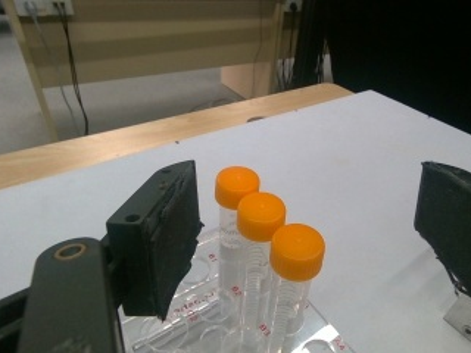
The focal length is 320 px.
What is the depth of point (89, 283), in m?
0.054
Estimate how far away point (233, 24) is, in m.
1.594
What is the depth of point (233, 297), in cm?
15.8
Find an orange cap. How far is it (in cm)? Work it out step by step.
Position in the image: (298, 243)
Opposite edges: (291, 280), (302, 225)
Span in the image = sqrt((302 - 291)^2 + (280 - 225)^2) = 56 px
True span: about 2.2 cm
Depth = focal length * true span / span in the image = 320 * 2.2 / 56 = 12.6 cm
